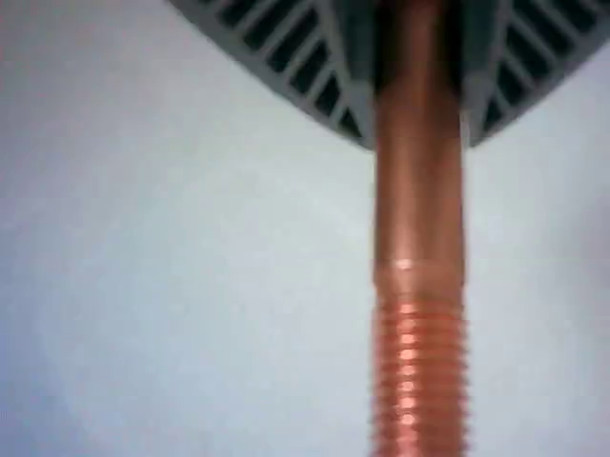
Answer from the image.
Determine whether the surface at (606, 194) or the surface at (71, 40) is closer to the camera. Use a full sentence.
Between the surface at (606, 194) and the surface at (71, 40), the one that comes first in depth is the surface at (71, 40).
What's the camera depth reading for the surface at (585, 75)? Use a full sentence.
Seen from the camera, the surface at (585, 75) lies at a depth of 158 millimetres.
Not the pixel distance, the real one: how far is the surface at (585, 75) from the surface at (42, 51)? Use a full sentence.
From the surface at (585, 75) to the surface at (42, 51) it is 193 millimetres.
